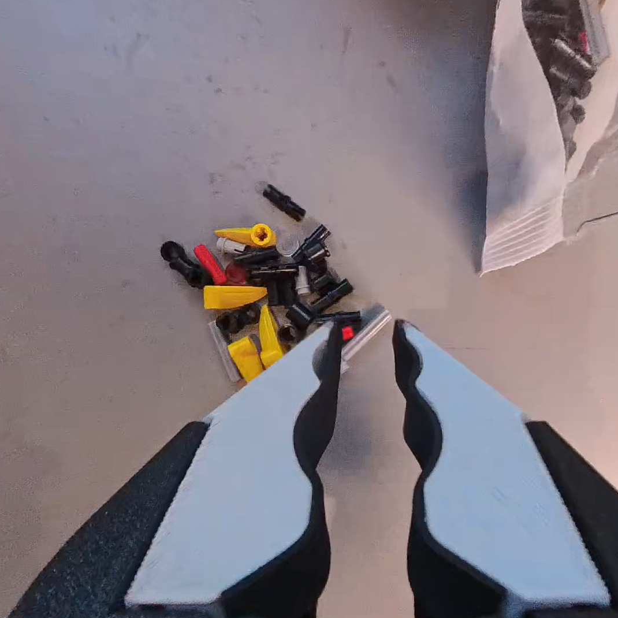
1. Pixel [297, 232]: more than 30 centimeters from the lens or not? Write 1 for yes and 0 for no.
0
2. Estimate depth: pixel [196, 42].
Around 19.1 centimeters.
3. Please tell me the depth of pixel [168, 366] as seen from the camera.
Somewhere near 18.3 centimeters.
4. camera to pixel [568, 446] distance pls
Somewhere near 8.0 centimeters.
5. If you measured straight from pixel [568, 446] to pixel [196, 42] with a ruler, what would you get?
Looks like 18.5 centimeters.
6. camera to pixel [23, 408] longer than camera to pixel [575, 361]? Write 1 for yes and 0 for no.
1
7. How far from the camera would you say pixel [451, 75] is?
Roughly 17.0 centimeters from the viewpoint.
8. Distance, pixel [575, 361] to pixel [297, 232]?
It comes to 11.0 centimeters.
